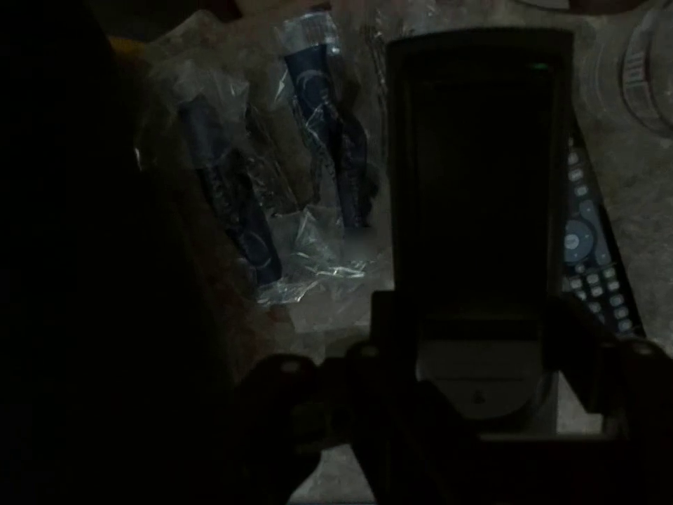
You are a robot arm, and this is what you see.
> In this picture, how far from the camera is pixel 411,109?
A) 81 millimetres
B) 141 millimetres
B) 141 millimetres
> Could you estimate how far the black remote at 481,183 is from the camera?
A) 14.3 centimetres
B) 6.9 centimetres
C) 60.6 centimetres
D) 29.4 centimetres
A) 14.3 centimetres
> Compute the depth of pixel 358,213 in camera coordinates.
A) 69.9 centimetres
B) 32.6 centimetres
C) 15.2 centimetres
B) 32.6 centimetres
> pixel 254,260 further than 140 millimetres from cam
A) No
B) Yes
B) Yes
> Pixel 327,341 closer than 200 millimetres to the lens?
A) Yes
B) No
B) No
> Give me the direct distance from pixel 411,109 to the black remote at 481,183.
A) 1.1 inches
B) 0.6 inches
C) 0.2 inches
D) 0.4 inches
A) 1.1 inches
